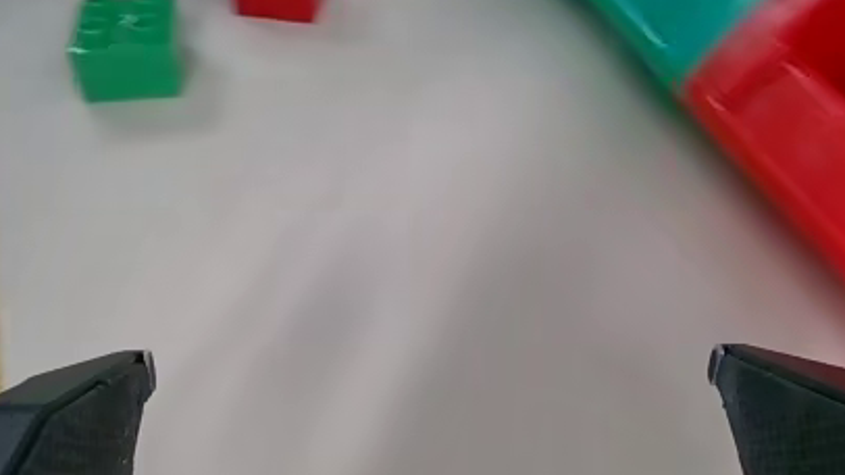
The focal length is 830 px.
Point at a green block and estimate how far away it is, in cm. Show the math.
Location: (125, 51)
Endpoints: (69, 49), (177, 41)
Size in the image = √((177 − 69)² + (49 − 41)²) = 108 px
Actual size ≈ 3.3 cm
Distance from the camera = focal length × actual size ÷ size in the image = 830 × 3.3 ÷ 108 = 25.4 cm
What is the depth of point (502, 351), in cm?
20.7
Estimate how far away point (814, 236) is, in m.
0.206
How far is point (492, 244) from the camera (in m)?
0.231
